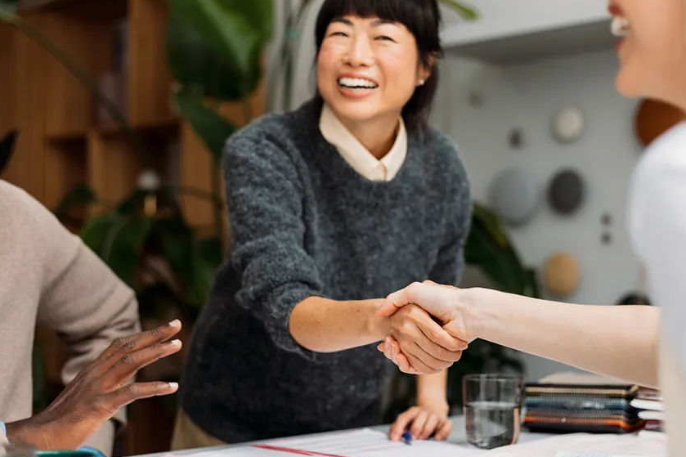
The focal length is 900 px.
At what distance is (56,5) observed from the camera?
4294 mm

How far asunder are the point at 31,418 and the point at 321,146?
713mm

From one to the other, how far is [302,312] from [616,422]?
0.62 m

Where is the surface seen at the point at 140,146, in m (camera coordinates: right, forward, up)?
(-0.72, 3.18, 0.29)

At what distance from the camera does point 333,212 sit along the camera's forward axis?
168 centimetres

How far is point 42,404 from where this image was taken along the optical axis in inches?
112

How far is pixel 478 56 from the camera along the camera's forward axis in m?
2.81

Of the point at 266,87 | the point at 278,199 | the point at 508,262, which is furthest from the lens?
the point at 266,87

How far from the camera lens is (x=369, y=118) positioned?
65.9 inches

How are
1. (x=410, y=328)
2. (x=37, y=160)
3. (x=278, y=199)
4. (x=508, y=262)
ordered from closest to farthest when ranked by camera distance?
(x=410, y=328) → (x=278, y=199) → (x=508, y=262) → (x=37, y=160)

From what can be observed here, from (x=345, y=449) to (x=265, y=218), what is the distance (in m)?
0.40

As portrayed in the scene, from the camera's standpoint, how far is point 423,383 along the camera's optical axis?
1.70 meters

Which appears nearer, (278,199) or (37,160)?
(278,199)

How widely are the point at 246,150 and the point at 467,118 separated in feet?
5.10

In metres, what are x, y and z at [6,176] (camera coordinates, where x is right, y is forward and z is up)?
(-1.67, 4.47, 0.26)

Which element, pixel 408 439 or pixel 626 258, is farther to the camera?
pixel 626 258

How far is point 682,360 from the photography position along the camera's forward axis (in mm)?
596

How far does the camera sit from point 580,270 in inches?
107

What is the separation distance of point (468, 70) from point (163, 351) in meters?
2.04

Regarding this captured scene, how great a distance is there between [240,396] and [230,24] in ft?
4.77

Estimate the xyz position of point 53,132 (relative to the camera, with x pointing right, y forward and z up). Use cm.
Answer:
(-139, 434, 46)

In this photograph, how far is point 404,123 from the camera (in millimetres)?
1823
